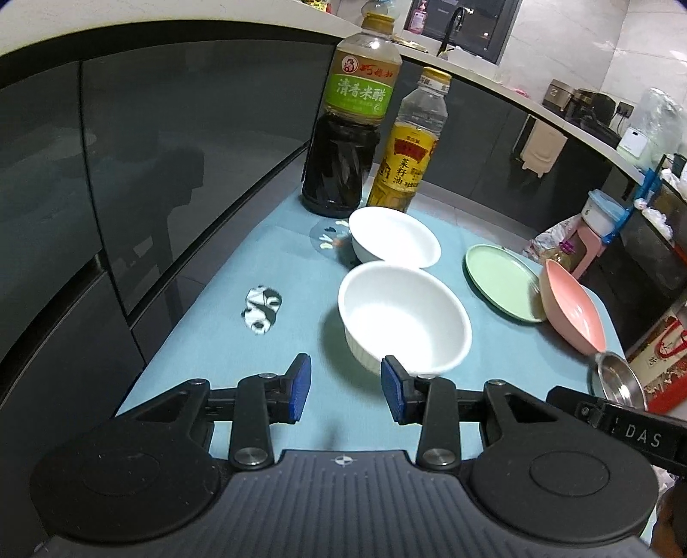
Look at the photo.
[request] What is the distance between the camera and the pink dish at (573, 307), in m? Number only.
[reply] 0.402
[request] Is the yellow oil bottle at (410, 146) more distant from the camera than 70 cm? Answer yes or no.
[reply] no
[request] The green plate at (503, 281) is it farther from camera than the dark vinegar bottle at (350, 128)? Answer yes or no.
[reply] yes
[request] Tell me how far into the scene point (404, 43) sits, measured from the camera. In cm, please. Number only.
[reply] 132.0
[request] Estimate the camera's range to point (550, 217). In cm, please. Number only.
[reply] 157.7
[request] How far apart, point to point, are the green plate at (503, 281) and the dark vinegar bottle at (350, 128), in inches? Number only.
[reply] 11.2
